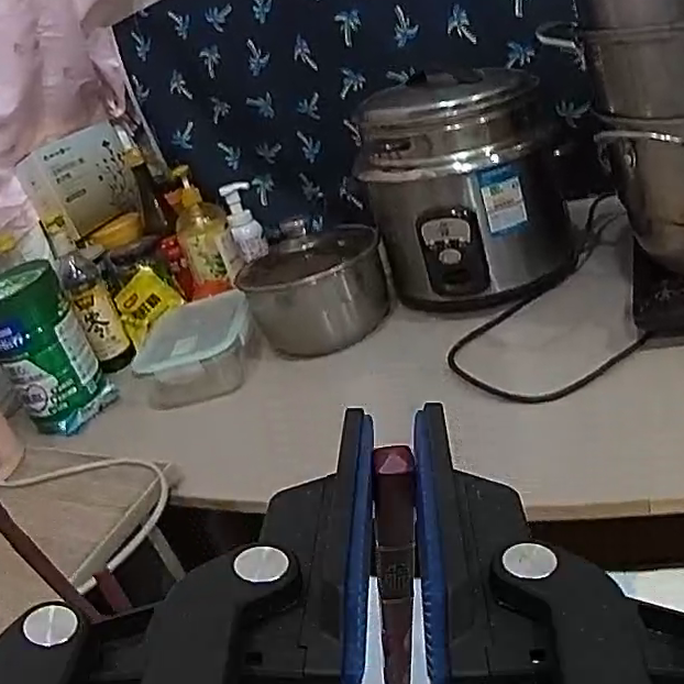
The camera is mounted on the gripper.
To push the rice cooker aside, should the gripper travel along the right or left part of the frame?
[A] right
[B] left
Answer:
A
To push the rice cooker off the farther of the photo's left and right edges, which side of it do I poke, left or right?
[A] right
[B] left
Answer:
A
